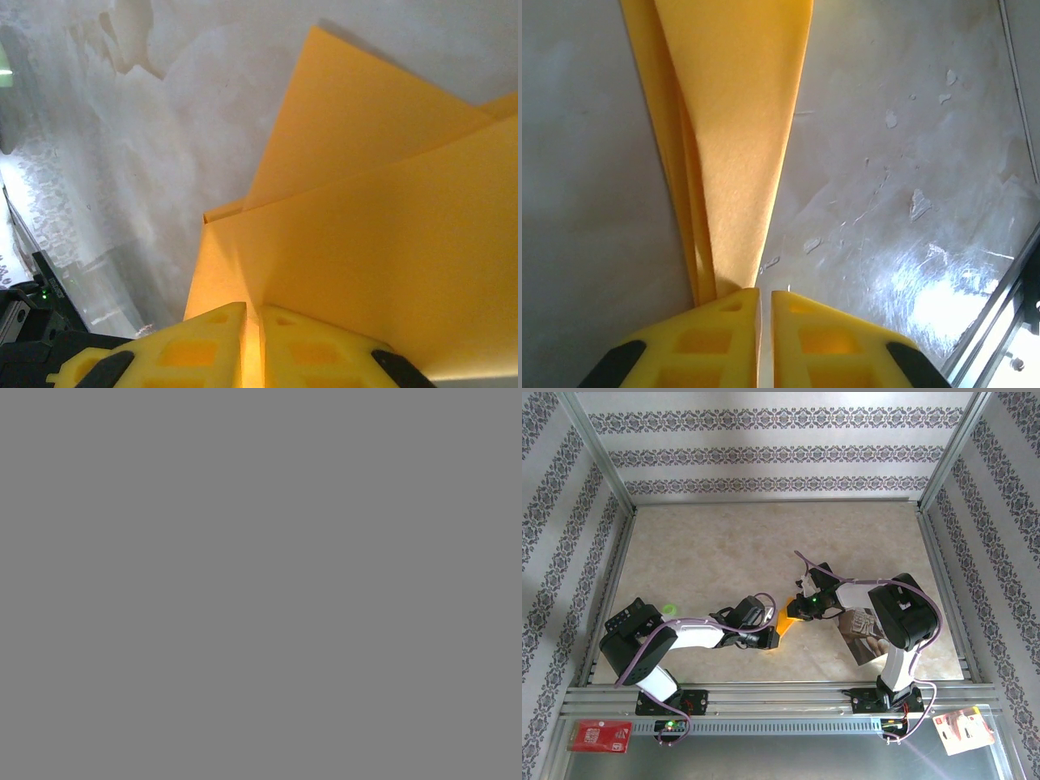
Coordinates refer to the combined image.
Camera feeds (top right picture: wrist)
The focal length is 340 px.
Fingertips: closer than 11 centimeters to the folded orange paper at column 733, row 101?
=> Yes.
